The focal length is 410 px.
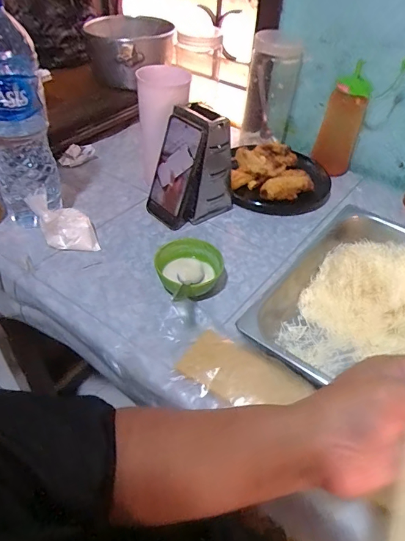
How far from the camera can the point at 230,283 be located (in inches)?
23.50

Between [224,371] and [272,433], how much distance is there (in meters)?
0.190

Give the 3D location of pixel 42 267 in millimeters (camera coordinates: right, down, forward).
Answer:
(-236, -4, 595)

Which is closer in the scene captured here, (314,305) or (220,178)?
(314,305)

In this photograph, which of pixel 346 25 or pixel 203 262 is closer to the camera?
pixel 203 262

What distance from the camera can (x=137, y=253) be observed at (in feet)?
2.052

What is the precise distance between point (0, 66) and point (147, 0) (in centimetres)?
64.1

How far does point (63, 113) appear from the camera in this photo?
772 mm

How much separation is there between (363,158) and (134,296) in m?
0.555

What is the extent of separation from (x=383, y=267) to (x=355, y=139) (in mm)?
382

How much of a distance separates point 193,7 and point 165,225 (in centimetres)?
62.0

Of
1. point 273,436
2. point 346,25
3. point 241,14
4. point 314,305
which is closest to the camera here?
point 273,436

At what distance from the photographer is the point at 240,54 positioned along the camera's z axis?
935mm

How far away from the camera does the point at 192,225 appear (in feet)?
2.251

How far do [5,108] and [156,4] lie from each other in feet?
2.190

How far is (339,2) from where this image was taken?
28.73 inches

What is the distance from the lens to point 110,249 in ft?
2.081

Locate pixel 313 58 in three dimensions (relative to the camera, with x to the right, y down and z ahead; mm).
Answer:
(214, -408, 790)

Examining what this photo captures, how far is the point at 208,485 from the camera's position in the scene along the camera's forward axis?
0.289 m

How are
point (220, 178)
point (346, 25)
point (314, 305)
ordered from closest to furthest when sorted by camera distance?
point (314, 305), point (220, 178), point (346, 25)

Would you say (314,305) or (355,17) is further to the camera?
(355,17)

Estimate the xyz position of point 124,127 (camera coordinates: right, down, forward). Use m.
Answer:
(-0.174, -0.317, 0.902)

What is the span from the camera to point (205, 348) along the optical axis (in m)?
0.480
